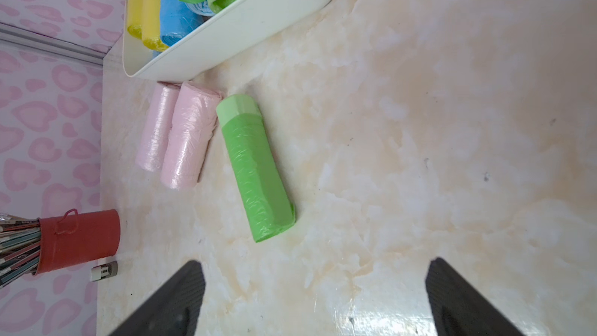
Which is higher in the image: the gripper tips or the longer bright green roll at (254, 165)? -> In the image, the longer bright green roll at (254, 165) appears higher than the gripper tips.
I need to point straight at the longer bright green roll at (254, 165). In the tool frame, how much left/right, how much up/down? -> Move 5.8 cm left and 5.7 cm down.
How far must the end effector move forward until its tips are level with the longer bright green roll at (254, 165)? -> The longer bright green roll at (254, 165): 15.3 cm.
